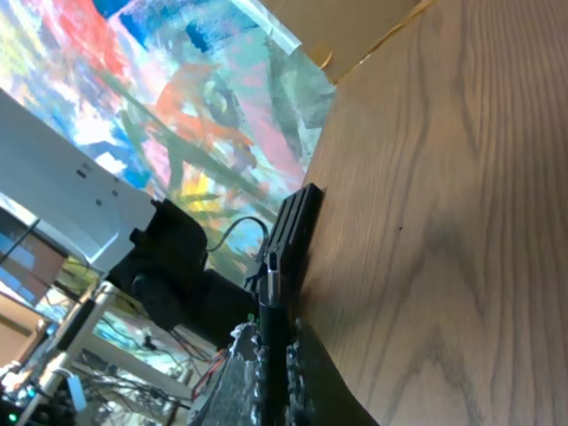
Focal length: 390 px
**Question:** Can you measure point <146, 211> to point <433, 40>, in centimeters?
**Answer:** roughly 46 cm

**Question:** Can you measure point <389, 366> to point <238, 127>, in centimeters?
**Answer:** roughly 82 cm

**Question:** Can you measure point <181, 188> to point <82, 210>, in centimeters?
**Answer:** roughly 97 cm

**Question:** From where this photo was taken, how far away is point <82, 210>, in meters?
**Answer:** roughly 0.29 m

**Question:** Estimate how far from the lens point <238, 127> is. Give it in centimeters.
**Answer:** roughly 99 cm

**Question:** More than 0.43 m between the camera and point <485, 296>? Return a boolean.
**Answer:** false

